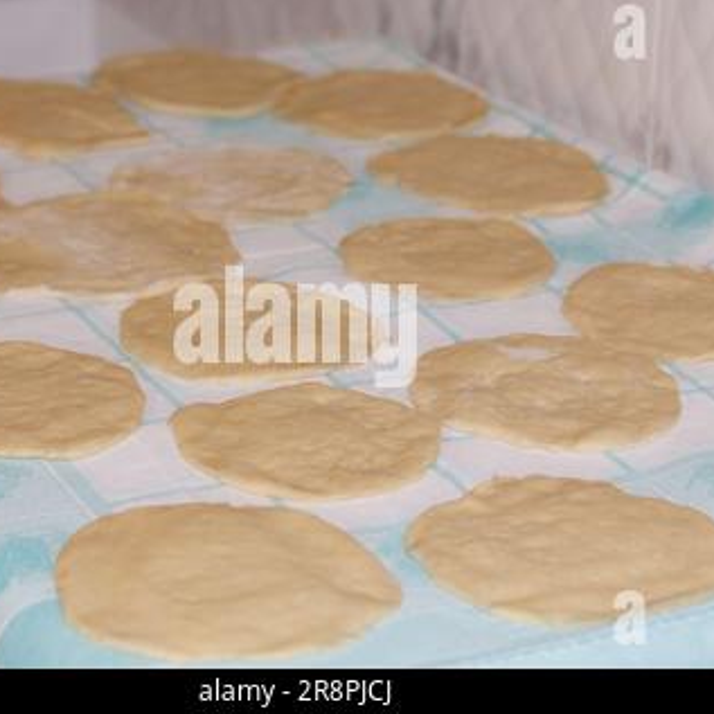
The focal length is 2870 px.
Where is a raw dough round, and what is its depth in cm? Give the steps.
Location: (219, 582)
Endpoints: (57, 577), (399, 591)
Size in the image = √((399 - 57)² + (591 - 577)²) = 342 px
True size ≈ 12.5 cm
Depth = focal length · true size / size in the image = 2870 · 12.5 / 342 = 104.9 cm
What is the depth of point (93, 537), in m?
1.068
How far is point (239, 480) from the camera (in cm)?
112.0
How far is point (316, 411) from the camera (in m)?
1.178
